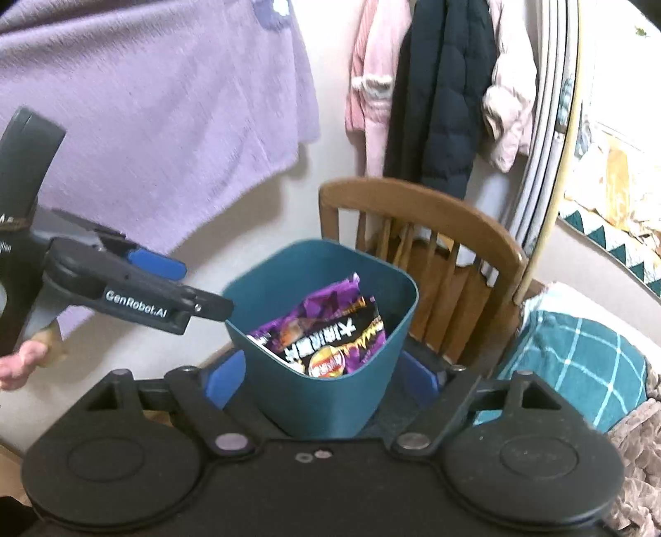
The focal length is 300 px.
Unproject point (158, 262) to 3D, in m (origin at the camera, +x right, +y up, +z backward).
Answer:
(-0.134, 0.016, -0.222)

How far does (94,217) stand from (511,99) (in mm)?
1145

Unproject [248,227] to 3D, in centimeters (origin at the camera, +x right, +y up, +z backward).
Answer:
(-24.7, 17.6, -97.4)

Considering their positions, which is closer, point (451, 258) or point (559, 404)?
point (559, 404)

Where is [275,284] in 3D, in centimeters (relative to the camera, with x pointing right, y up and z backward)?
(-7.5, -0.5, -47.7)

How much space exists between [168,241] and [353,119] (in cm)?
82.8

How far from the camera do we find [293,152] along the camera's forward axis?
29.06 inches

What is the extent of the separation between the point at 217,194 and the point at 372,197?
35.4 centimetres

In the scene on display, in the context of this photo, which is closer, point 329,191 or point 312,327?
point 312,327

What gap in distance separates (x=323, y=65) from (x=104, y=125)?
2.490 feet

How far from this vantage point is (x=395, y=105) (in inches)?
36.55

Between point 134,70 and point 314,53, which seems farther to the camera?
point 314,53

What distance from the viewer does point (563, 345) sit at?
437mm

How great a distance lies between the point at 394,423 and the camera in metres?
0.530

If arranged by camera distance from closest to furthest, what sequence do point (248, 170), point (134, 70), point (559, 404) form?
point (559, 404) → point (134, 70) → point (248, 170)

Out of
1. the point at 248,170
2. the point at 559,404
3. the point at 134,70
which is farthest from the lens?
the point at 248,170

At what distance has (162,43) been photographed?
405 millimetres

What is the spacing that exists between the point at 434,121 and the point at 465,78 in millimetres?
187

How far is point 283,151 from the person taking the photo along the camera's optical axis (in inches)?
28.43

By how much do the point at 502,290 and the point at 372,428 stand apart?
34.4 centimetres

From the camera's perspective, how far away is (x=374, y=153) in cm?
110.9

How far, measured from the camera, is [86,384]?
702 mm

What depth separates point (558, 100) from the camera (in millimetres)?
718
